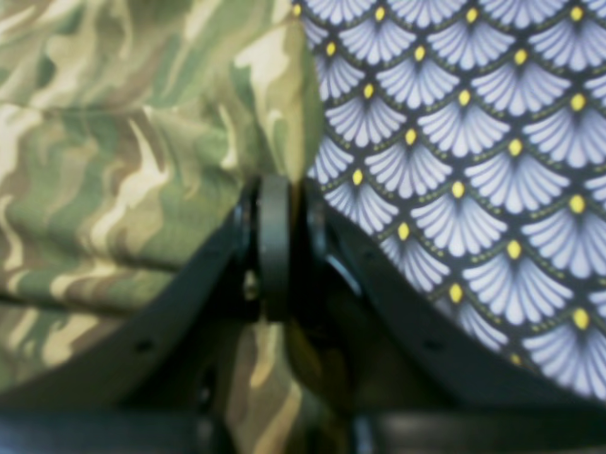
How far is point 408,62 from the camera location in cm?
14.6

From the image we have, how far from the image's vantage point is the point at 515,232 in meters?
0.125

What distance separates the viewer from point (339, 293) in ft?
0.279

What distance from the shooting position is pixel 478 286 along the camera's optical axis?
12.3 cm

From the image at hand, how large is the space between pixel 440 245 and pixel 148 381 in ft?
0.354

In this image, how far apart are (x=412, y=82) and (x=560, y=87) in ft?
0.176

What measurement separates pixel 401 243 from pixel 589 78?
94mm

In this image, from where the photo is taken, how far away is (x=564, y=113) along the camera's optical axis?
13.1 centimetres

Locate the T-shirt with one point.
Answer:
(45, 157)

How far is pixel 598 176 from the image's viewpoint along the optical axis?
12.4 cm

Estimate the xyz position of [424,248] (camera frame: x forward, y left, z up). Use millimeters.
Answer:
(129, -45, -8)

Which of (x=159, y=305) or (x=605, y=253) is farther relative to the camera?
(x=605, y=253)

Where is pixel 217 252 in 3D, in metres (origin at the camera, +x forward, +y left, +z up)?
(0.085, 0.021, -0.006)

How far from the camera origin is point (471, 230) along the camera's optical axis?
0.419 feet

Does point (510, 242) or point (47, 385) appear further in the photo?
point (510, 242)

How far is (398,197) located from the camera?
0.135 metres

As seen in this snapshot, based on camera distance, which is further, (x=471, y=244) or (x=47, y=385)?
(x=471, y=244)

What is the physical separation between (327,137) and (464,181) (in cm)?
5.6
